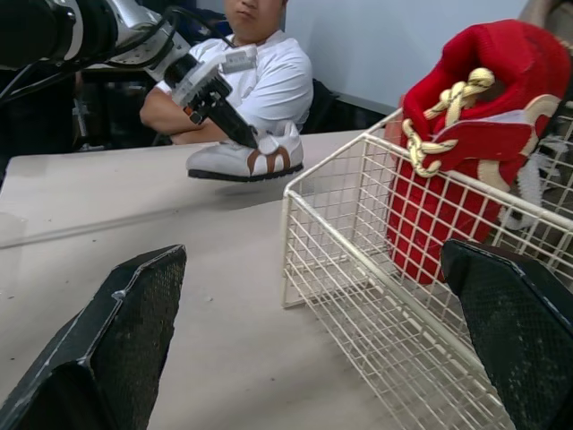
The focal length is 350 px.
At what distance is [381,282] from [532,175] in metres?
0.11

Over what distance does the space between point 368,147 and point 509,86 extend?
0.10 m

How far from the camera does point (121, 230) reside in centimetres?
38.0

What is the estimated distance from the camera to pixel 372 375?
0.787 feet

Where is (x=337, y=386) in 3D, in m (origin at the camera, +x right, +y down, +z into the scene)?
(0.035, 0.112, 0.232)

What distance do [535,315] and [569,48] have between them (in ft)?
0.66

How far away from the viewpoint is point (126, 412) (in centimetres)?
6.5

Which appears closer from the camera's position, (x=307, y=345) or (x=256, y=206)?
(x=307, y=345)

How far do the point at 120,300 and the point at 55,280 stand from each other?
0.964ft

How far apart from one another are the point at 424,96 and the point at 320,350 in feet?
0.61

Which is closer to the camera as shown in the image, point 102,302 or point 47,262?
point 102,302

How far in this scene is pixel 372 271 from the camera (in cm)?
17.0

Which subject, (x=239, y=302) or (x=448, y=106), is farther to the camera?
(x=239, y=302)

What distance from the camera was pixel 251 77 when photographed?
907mm

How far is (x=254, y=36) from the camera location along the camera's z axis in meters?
0.92

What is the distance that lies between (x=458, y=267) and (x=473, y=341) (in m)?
0.02

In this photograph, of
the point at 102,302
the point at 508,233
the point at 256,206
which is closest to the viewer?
the point at 102,302

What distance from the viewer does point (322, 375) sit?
239 mm

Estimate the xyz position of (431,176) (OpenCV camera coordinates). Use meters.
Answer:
(0.085, -0.024, 0.202)

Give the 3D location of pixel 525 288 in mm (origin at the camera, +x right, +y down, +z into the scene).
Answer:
(47, 14, 67)

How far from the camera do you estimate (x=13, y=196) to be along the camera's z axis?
1.421ft

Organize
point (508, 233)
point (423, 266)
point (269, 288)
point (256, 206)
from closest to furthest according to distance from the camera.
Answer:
point (508, 233), point (423, 266), point (269, 288), point (256, 206)

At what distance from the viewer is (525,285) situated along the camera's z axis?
67 mm
